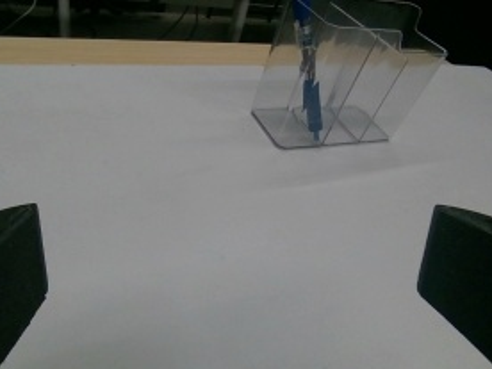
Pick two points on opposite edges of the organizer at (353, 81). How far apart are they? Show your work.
Physical size ≈ 14.0 cm
Opposite edges: (261, 74), (434, 74)
Apparent size = 434 - 261 = 173 px
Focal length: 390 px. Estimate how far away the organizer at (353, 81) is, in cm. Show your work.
Depth = focal length * physical size / apparent size = 390 * 14.0 / 173 = 31.6 cm
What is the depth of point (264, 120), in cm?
32.8
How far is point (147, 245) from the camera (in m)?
0.224
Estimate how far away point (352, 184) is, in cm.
30.5
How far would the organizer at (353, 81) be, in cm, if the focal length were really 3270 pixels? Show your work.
Depth = focal length * physical size / apparent size = 3270 * 14.0 / 173 = 264.6 cm
